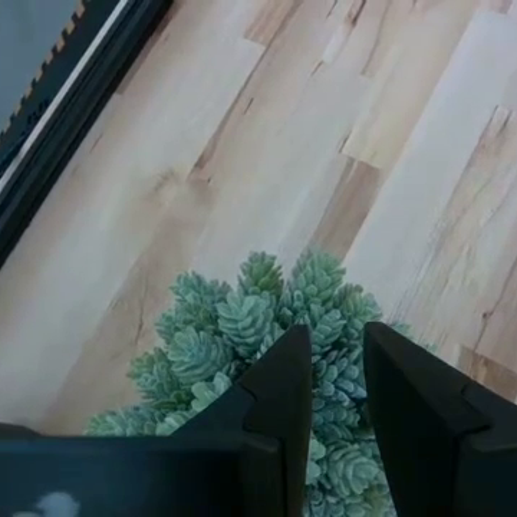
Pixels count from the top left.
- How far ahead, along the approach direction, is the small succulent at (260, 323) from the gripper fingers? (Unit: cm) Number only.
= 6.4
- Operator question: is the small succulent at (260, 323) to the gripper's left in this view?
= Yep
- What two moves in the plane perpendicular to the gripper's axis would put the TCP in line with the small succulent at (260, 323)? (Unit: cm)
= left: 2.3 and down: 2.7
